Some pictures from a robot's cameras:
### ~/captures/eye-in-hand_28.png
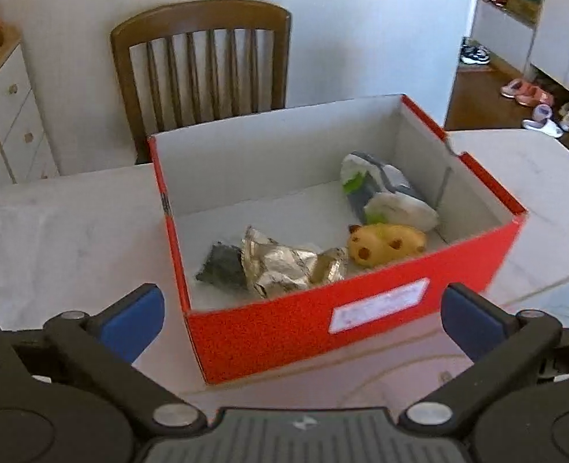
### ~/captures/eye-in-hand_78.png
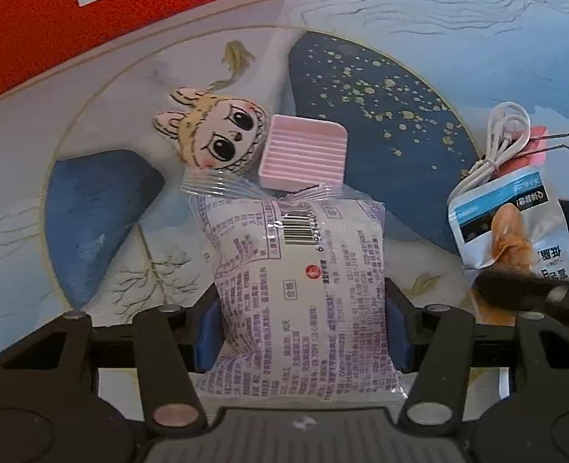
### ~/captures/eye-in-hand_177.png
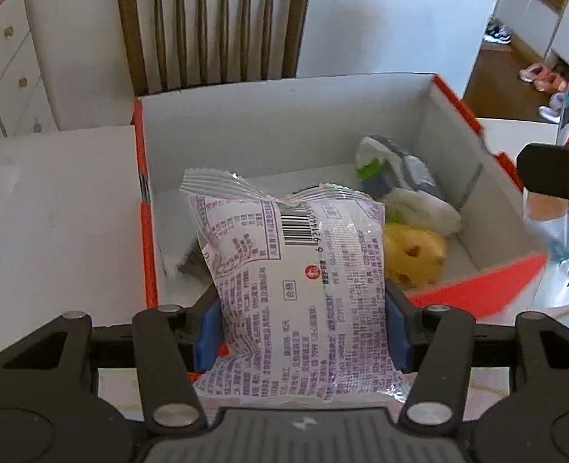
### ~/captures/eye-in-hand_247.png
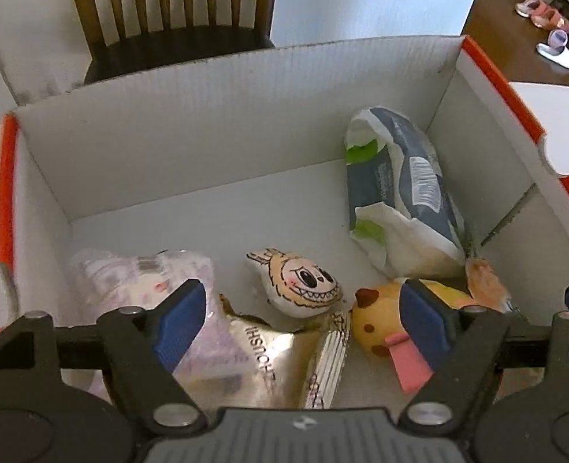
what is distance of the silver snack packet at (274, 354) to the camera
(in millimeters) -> 209
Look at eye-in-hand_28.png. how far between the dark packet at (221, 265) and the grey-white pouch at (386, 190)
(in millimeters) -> 170
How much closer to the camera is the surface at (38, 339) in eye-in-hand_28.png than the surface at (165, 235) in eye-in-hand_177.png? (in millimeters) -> 286
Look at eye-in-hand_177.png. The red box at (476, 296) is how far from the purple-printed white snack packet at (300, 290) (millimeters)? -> 194
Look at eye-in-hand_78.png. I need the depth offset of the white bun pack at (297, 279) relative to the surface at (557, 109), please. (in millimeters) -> -126
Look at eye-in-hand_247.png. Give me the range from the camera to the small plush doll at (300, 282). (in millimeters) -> 225
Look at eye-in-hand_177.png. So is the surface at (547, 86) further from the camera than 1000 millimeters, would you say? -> yes
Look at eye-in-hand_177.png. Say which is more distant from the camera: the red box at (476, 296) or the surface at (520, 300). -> surface at (520, 300)
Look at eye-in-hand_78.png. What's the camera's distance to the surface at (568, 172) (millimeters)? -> 228
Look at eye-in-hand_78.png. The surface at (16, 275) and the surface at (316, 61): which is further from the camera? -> surface at (316, 61)
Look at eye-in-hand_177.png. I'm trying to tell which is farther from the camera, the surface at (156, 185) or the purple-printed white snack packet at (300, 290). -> surface at (156, 185)
